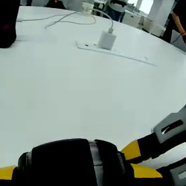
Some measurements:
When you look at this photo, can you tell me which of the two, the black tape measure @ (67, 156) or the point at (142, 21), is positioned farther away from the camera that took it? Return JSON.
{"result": "point at (142, 21)"}
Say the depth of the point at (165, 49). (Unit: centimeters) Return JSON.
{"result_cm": 85.4}
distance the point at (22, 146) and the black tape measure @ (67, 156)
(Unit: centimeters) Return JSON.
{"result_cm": 10.8}
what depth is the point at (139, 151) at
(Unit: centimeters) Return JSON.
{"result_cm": 13.9}
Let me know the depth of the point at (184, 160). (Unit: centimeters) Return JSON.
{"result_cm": 10.8}
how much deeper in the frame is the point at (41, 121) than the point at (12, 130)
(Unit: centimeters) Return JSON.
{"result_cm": 2.5}
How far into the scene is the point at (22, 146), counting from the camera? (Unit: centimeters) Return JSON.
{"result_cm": 15.1}
